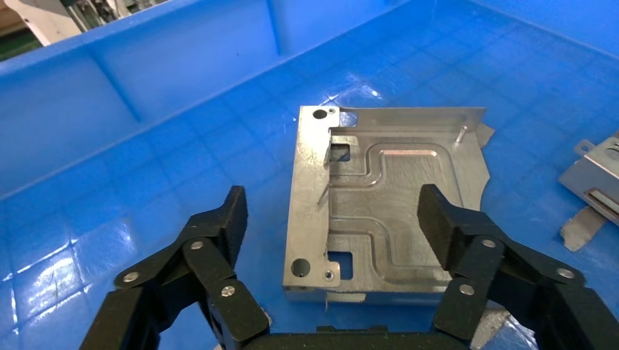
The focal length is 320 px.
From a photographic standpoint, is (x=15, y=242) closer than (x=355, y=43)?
Yes

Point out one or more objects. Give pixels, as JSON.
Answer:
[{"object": "silvery stamped plate", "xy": [387, 197]}]

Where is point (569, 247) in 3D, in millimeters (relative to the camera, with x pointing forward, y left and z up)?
(221, -182, -48)

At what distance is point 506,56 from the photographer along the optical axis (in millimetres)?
363

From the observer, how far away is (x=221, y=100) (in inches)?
14.10

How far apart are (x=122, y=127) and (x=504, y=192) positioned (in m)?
0.362

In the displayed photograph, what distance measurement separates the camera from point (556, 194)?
0.817ft

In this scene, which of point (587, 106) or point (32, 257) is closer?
point (32, 257)

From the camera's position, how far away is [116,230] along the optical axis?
0.866 feet

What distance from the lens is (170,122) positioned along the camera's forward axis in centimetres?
34.5

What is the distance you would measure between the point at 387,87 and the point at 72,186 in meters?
0.333

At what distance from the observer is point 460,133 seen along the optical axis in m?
0.268

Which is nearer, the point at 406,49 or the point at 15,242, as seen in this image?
the point at 15,242

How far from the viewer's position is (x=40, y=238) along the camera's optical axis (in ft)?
0.875

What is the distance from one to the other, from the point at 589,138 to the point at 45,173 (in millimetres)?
513

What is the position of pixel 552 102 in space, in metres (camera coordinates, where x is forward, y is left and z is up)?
(0.312, -0.240, 0.076)

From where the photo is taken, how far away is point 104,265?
24.5 cm

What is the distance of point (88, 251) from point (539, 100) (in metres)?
0.434
